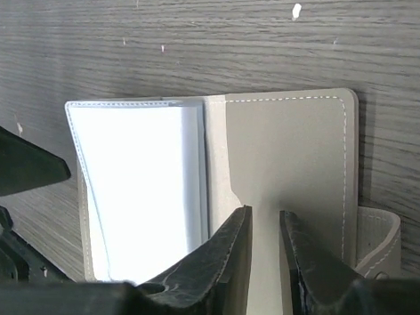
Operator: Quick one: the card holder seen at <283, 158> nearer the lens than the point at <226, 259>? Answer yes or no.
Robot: no
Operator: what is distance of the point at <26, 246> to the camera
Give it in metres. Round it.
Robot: 0.37m
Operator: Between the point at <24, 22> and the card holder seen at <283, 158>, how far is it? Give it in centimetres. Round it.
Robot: 26cm
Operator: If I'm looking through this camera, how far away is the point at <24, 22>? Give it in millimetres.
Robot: 319mm
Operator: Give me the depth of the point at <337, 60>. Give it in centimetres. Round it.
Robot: 13cm
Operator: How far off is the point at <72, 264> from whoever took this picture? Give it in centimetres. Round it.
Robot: 30cm
